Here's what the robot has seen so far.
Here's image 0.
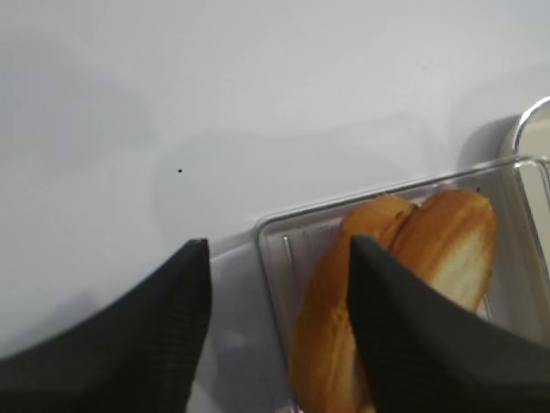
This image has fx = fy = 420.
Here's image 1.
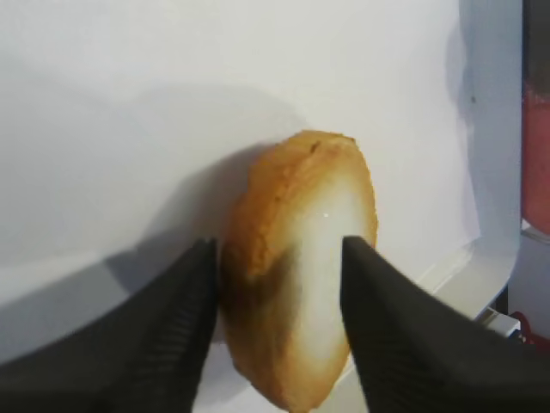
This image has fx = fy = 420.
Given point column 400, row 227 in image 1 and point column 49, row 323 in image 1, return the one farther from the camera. Of the pair point column 400, row 227 in image 1 and point column 49, row 323 in image 1, the one farther out is point column 400, row 227 in image 1.
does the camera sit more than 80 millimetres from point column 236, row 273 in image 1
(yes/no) yes
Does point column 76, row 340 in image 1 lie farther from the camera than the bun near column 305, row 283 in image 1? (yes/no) no
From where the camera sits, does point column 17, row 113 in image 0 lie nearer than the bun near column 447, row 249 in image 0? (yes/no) no
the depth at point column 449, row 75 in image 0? Point column 449, row 75 in image 0 is at a depth of 226 millimetres.
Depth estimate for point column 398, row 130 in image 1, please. Point column 398, row 130 in image 1 is at a depth of 210 millimetres.
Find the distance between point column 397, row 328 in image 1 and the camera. The image puts point column 397, row 328 in image 1 at a depth of 75 millimetres.
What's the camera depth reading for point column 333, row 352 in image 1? The distance between the lens and point column 333, row 352 in image 1 is 139 millimetres.
